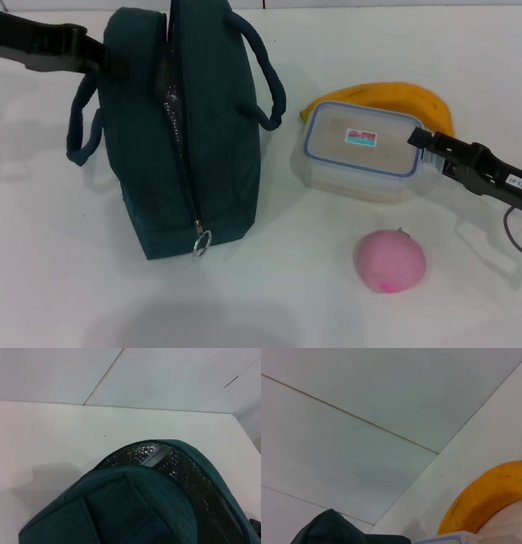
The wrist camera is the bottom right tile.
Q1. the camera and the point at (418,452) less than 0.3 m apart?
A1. No

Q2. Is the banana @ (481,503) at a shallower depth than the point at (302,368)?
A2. Yes

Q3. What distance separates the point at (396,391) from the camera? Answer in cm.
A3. 40.9 cm

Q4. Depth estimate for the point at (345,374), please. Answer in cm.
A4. 39.4 cm

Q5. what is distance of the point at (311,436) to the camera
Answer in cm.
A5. 49.8 cm

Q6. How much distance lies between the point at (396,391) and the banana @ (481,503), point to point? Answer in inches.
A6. 8.9 in

